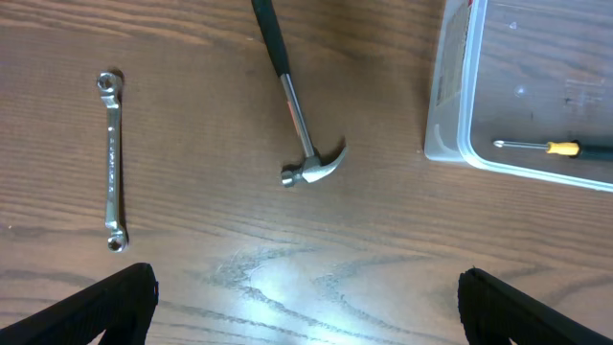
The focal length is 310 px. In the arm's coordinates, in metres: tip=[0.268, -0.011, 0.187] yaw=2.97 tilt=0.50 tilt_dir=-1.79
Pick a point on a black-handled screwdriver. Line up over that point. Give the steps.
Black-handled screwdriver: at (579, 151)
Where the gripper would land: (301, 218)
Error right in the image: about 0.256 m
Error up in the image: about 0.064 m
Image right, in the arm's axes = (cos(yaw), sin(yaw)) = (cos(2.97), sin(2.97)) = (-0.985, 0.171)
Image up, in the arm's axes = (-sin(yaw), cos(yaw)) = (-0.171, -0.985)
Move = error right * image right + error up * image up = 0.256 * (-0.985, 0.171) + 0.064 * (-0.171, -0.985) = (-0.263, -0.019) m
Goal = tip + move = (0.268, -0.011) + (-0.263, -0.019) = (0.005, -0.030) m
Length of the move = sqrt((-0.263)^2 + (-0.019)^2) = 0.264 m
Lined up to begin with (within 0.02 m)? 0.264 >= 0.02, so no
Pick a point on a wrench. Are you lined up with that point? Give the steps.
Wrench: at (109, 80)
Where the gripper would land: (301, 218)
Error right in the image: about -0.182 m
Error up in the image: about 0.128 m
Image right, in the arm's axes = (cos(yaw), sin(yaw)) = (cos(2.97), sin(2.97)) = (-0.985, 0.171)
Image up, in the arm's axes = (-sin(yaw), cos(yaw)) = (-0.171, -0.985)
Move = error right * image right + error up * image up = -0.182 * (-0.985, 0.171) + 0.128 * (-0.171, -0.985) = (0.157, -0.157) m
Goal = tip + move = (0.268, -0.011) + (0.157, -0.157) = (0.425, -0.168) m
Length of the move = sqrt(0.157^2 + (-0.157)^2) = 0.222 m
Lined up (within 0.02 m)? 0.222 >= 0.02, so no
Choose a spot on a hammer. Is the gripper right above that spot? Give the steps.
Hammer: at (311, 172)
Where the gripper would land: (301, 218)
Error right in the image: about 0.009 m
Error up in the image: about 0.043 m
Image right, in the arm's axes = (cos(yaw), sin(yaw)) = (cos(2.97), sin(2.97)) = (-0.985, 0.171)
Image up, in the arm's axes = (-sin(yaw), cos(yaw)) = (-0.171, -0.985)
Move = error right * image right + error up * image up = 0.009 * (-0.985, 0.171) + 0.043 * (-0.171, -0.985) = (-0.016, -0.041) m
Goal = tip + move = (0.268, -0.011) + (-0.016, -0.041) = (0.252, -0.052) m
Length of the move = sqrt((-0.016)^2 + (-0.041)^2) = 0.044 m
Lined up (within 0.02 m)? 0.044 >= 0.02, so no
